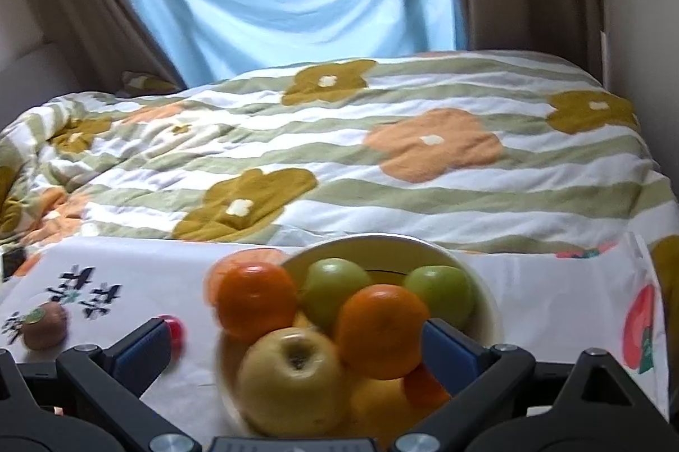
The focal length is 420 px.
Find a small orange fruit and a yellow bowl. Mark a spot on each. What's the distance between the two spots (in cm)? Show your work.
Small orange fruit: pixel (379, 324), depth: about 23.7 cm
Yellow bowl: pixel (382, 412), depth: about 24.3 cm
Difference across the image: about 6.2 cm
Depth difference = 24.3 - 23.7 = 0.6 cm
Total distance = sqrt(difference across the image^2 + depth difference^2) = sqrt(6.2^2 + 0.6^2) = 6.2 cm
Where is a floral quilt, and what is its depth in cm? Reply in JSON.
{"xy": [476, 151], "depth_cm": 76.6}
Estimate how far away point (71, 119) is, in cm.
138.5
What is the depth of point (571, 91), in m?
0.844
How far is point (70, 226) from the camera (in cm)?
99.8
